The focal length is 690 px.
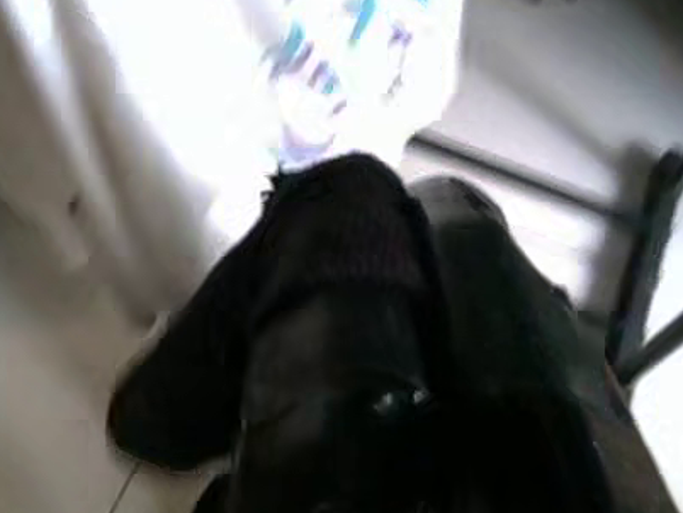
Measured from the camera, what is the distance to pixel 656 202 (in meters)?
0.842

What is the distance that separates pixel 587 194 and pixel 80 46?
0.760 m

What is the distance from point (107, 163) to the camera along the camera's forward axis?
242mm

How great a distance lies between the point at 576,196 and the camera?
85.8 centimetres

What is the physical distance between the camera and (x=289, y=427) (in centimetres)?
7.8

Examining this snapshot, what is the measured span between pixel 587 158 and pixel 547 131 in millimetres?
63

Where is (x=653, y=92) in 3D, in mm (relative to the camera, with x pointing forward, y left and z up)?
(939, -423, 222)

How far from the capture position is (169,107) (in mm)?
242

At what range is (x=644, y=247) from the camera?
2.668 feet

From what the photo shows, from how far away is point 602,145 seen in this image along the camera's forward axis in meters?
0.899

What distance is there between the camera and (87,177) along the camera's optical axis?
0.241m

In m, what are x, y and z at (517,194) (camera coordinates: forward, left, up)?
(0.863, -0.220, 0.077)

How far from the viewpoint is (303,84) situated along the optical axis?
321 millimetres

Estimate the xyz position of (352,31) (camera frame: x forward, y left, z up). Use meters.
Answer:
(0.338, -0.005, 0.110)

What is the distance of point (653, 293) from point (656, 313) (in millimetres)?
25
